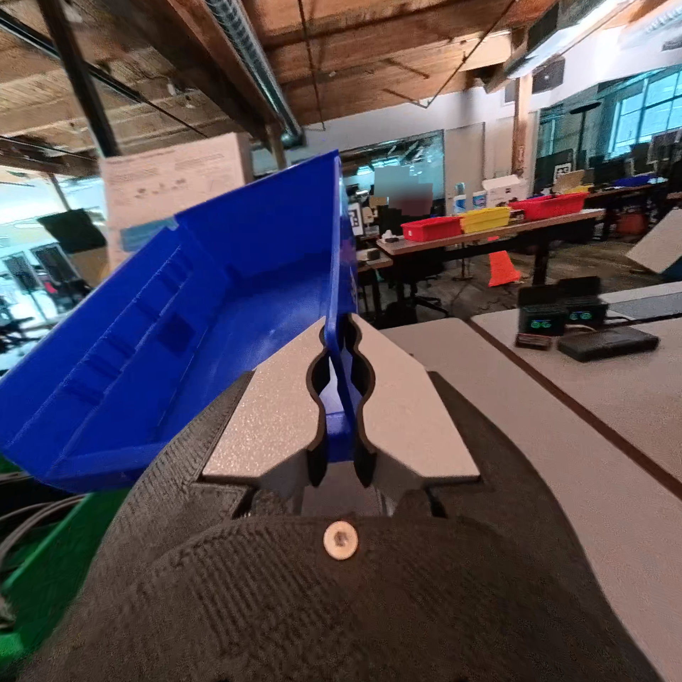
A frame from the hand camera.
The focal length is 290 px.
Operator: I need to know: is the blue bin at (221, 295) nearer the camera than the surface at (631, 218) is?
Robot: Yes.
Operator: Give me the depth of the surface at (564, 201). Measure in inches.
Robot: 65.8 inches.
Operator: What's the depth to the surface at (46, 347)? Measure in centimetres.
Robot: 19.3 centimetres.
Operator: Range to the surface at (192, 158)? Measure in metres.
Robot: 0.585 metres.
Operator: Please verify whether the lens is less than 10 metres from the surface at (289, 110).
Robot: Yes.
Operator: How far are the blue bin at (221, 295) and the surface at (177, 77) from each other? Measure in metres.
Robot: 6.057 metres.
